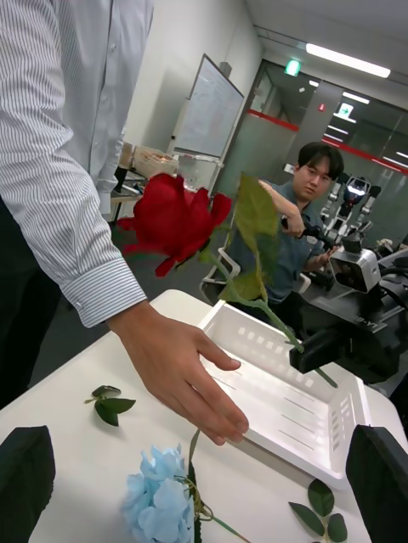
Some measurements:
<question>What's the distance from my viewpoint to the red flower at (174, 220)?</question>
<answer>0.26 m</answer>
<question>Find the distance between the spot at pixel (326, 46) and the camera.</question>
<answer>4.28 m</answer>
<question>Next, the distance between the spot at pixel (14, 404) and the red flower at (174, 220).</question>
<answer>0.44 m</answer>
<question>What's the distance to the spot at pixel (334, 119) from the camera position?</question>
<answer>5.29 m</answer>
<question>how far apart the spot at pixel (166, 10) and the spot at pixel (334, 119)</question>
<answer>3.52 m</answer>
